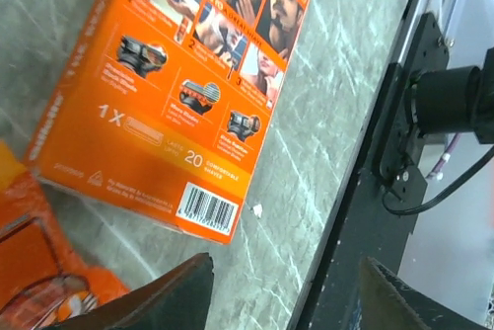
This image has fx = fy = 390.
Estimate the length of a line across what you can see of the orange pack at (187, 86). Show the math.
Real size ~ 10.3 cm
Edges: (74, 49), (271, 114)
Apparent size = sqrt((271 - 74)**2 + (114 - 49)**2) = 207 px
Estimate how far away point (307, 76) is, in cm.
28.7
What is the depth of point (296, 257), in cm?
29.7
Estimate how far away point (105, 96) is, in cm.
15.9
